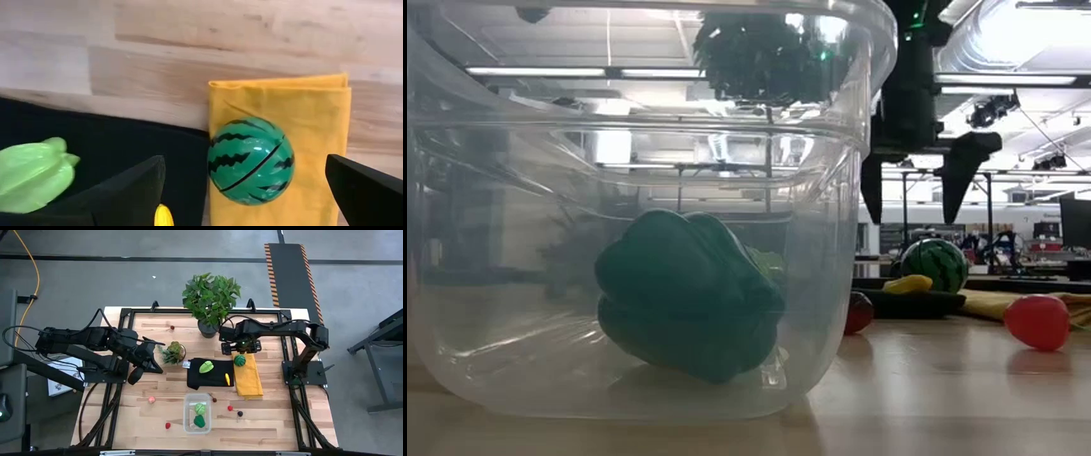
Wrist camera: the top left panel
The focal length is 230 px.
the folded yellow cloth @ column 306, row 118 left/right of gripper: right
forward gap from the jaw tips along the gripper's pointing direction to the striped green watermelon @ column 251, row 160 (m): 0.024
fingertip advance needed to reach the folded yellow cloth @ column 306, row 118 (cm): 8.1
